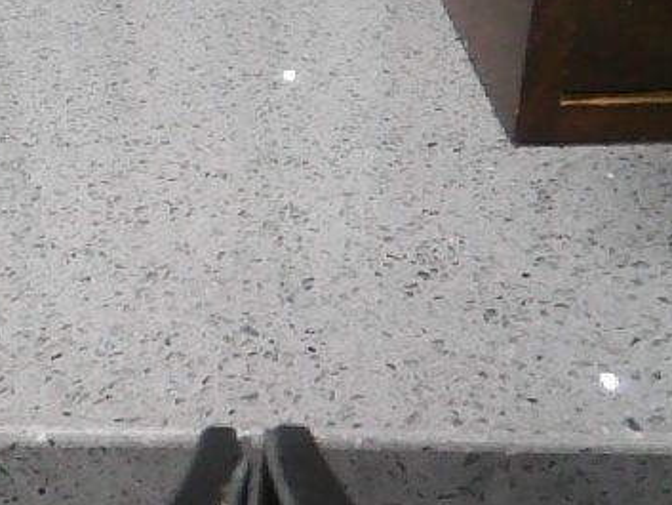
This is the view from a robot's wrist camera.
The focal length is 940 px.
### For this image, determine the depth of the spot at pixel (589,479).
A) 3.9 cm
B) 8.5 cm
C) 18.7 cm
C

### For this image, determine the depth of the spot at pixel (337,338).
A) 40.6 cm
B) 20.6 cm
B

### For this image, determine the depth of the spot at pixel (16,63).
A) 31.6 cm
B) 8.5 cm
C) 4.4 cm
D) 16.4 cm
A

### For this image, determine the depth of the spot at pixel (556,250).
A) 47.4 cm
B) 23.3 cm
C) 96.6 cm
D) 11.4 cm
B

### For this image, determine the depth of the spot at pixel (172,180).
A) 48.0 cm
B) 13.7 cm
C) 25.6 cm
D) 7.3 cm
C

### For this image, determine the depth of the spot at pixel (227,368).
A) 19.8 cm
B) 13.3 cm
A

